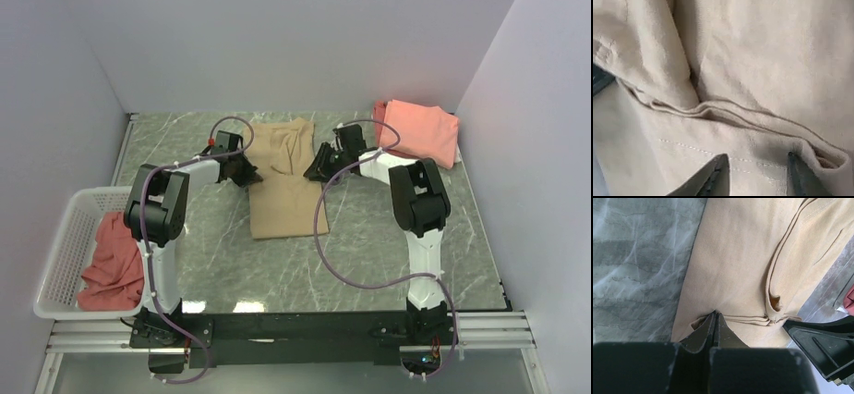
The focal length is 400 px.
Prompt: Quick check: how far is pixel 716,165 from pixel 648,129 in cm? A rough figure will do. Just the number.
Response: 9

Prompt: Which object has the greater depth, pixel 693,83 or pixel 791,129?
Response: pixel 693,83

Prompt: what is distance of pixel 849,188 to the camera
In cm, please. A rough figure will do. Just the number.
Response: 12

